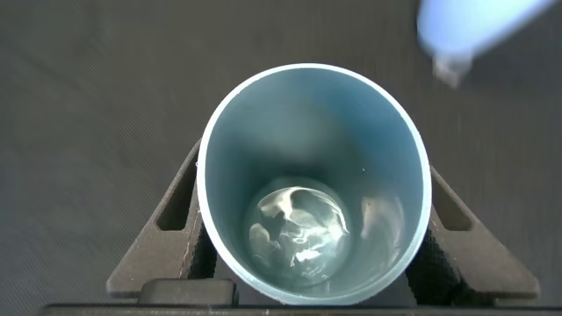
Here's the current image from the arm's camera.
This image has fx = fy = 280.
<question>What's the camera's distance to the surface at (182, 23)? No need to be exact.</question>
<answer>10 inches</answer>
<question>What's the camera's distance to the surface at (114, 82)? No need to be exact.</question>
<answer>9 inches</answer>
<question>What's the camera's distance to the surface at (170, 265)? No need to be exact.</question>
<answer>3 inches</answer>
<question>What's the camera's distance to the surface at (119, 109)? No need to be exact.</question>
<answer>9 inches</answer>
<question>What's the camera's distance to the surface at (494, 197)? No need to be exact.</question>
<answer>7 inches</answer>
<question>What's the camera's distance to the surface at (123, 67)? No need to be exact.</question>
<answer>9 inches</answer>
